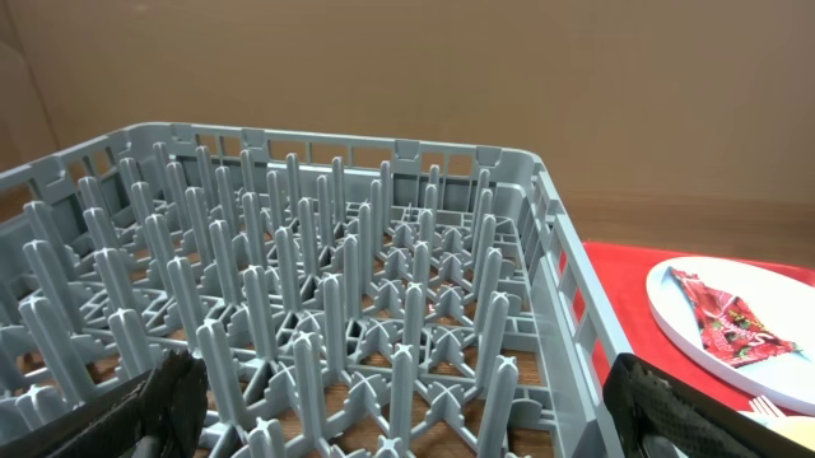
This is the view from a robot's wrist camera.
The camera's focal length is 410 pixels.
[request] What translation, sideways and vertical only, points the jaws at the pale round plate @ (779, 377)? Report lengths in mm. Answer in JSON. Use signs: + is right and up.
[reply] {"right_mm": 285, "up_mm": -166}
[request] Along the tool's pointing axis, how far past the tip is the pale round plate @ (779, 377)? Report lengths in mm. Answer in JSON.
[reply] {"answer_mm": 162}
